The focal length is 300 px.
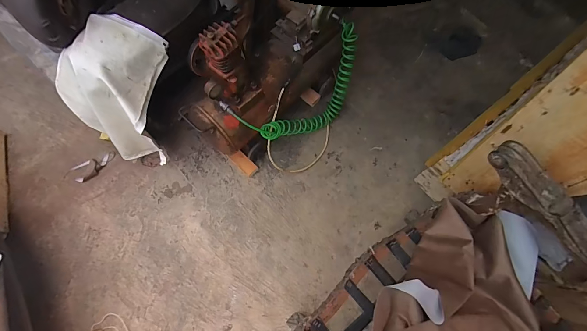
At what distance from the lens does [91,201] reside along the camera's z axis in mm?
1182

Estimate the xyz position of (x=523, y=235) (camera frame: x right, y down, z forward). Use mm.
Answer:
(560, 170, 726)

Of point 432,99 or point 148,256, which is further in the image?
point 432,99

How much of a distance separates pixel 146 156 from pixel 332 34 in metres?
0.903

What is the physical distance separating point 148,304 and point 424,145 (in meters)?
1.235

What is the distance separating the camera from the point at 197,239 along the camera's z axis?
44.82 inches

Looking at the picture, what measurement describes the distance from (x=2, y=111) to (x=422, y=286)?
1729mm

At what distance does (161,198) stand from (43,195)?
0.461 m

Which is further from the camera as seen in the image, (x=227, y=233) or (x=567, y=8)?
(x=567, y=8)

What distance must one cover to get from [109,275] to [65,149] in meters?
0.590

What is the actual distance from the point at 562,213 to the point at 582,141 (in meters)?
0.133

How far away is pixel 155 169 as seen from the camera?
1.225 metres

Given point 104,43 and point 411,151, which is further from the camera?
point 411,151

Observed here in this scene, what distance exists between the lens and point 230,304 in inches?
41.85

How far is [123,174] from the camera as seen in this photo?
47.83 inches

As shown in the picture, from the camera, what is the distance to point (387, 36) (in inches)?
56.56

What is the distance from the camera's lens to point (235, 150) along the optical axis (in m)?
1.075

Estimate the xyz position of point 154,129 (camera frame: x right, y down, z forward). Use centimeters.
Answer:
(-57.6, -15.2, 122.0)

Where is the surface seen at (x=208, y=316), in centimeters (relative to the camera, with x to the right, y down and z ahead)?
(-30.3, 53.6, 104.9)

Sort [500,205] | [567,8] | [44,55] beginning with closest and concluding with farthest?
1. [500,205]
2. [44,55]
3. [567,8]

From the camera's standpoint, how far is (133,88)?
0.853 meters

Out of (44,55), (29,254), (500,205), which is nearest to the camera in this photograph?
(500,205)

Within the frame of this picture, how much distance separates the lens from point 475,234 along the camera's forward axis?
2.463 feet
